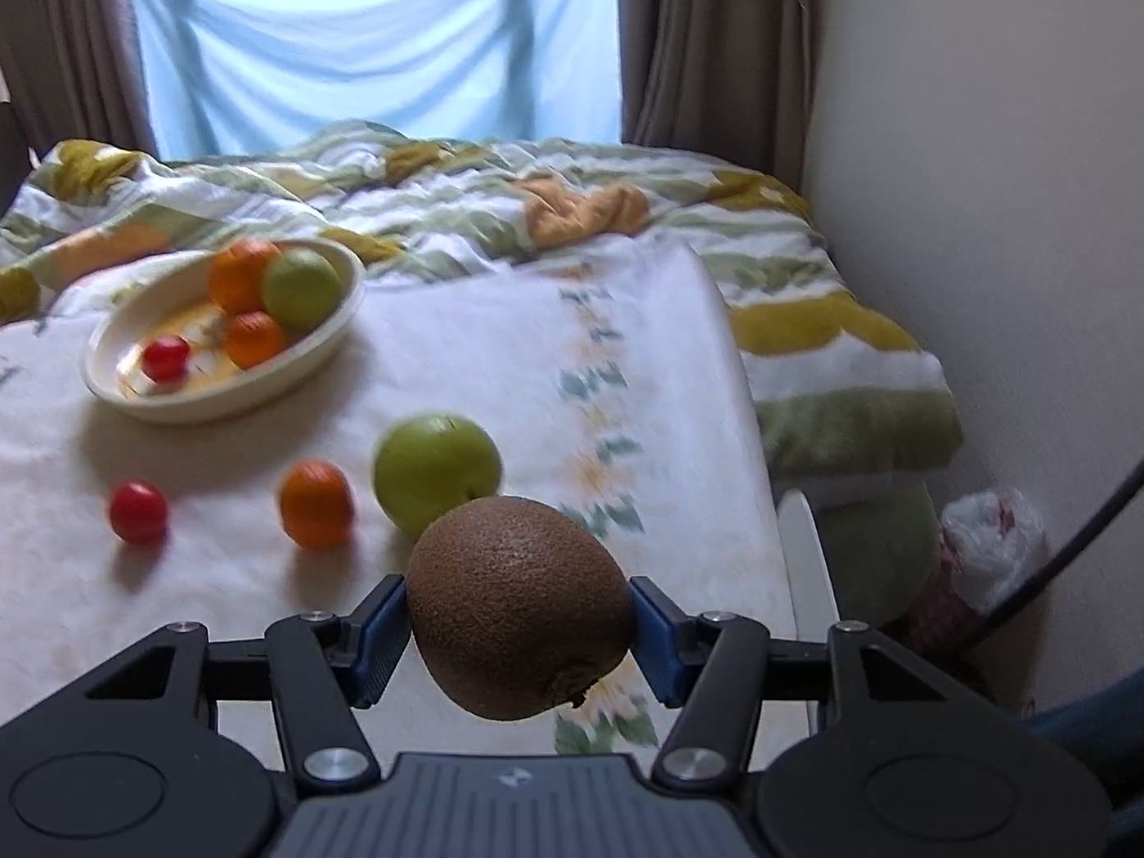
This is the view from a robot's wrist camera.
Compared to 8.7 cm, is the brown kiwi-like fruit wider? no
Which one is closer to the lens, the brown kiwi-like fruit or the cherry tomato seen at column 138, row 510, in this image? Use a full sentence. In the depth comparison of the brown kiwi-like fruit and the cherry tomato seen at column 138, row 510, the closer one is the brown kiwi-like fruit.
